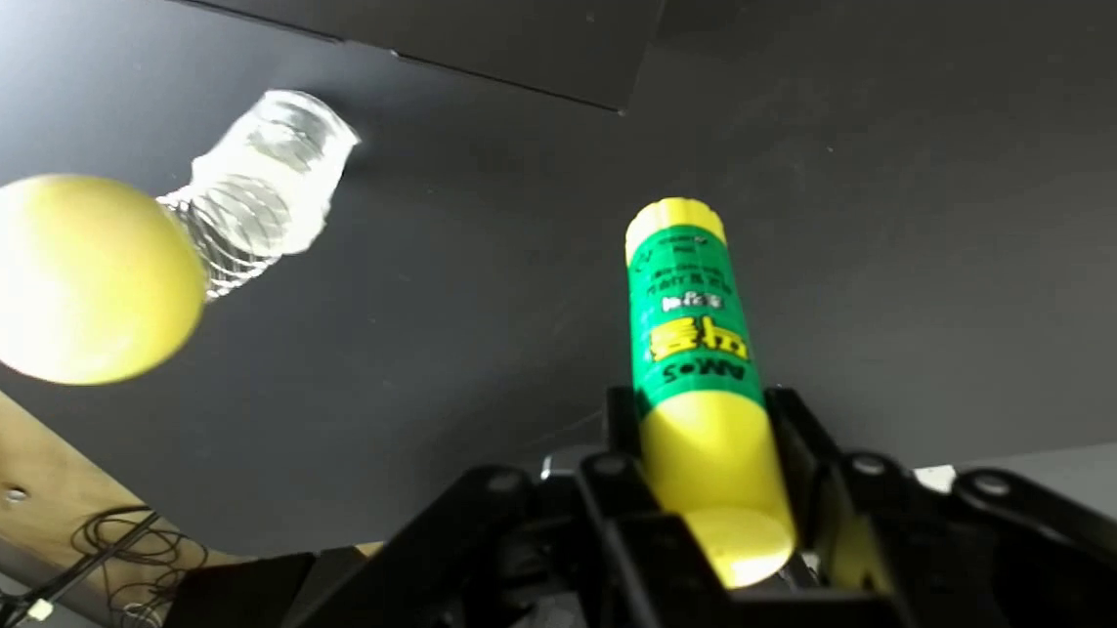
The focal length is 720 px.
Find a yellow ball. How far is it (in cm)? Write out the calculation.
Location: (73, 265)
Endpoints: (75, 176), (75, 383)
Size in the image = 383 − 176 = 207 px
Actual size ≈ 6.9 cm
Distance = focal length × actual size ÷ size in the image = 720 × 6.9 ÷ 207 = 24.0 cm
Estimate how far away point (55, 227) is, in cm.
22.6
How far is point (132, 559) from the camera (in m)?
2.23
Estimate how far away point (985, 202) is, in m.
0.39
